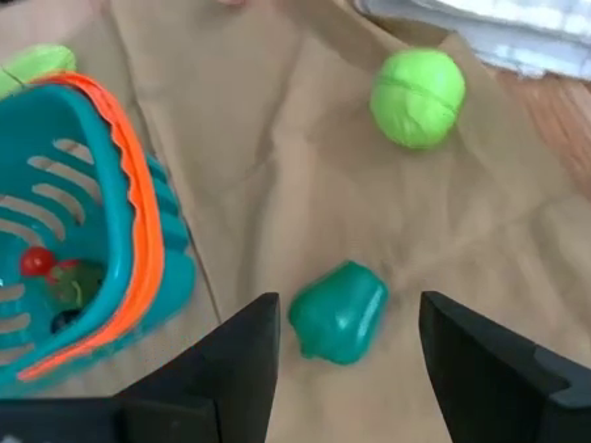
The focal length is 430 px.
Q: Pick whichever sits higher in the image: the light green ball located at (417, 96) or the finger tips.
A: the light green ball located at (417, 96)
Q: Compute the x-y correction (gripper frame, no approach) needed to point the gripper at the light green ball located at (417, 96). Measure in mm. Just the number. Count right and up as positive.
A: (44, 46)
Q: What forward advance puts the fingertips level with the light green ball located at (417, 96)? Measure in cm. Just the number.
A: 13.8
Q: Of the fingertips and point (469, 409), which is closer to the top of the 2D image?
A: the fingertips
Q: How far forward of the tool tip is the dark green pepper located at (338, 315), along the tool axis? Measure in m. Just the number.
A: 0.092
